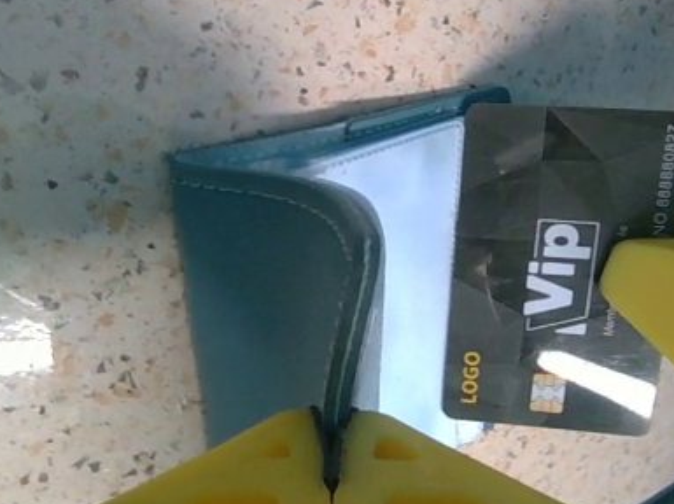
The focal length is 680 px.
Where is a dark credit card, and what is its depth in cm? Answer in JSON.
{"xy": [559, 182], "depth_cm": 16.7}
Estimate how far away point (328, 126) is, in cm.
14.5
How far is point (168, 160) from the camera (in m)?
0.124
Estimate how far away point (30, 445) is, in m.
0.123
